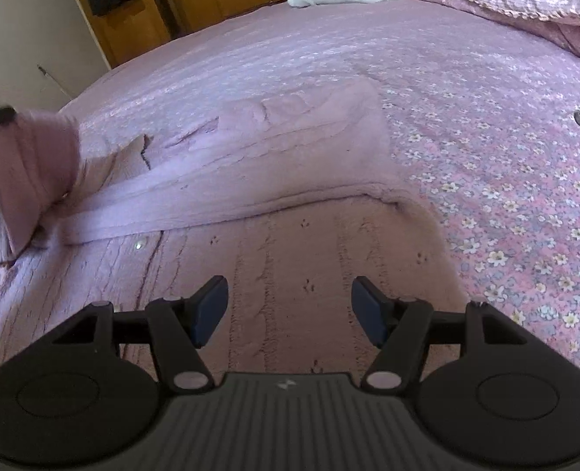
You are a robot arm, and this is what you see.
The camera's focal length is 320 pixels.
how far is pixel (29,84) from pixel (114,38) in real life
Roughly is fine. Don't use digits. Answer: one hundred twenty-five centimetres
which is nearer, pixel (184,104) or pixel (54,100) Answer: pixel (184,104)
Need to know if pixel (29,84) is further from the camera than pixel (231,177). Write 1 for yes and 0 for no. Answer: 1
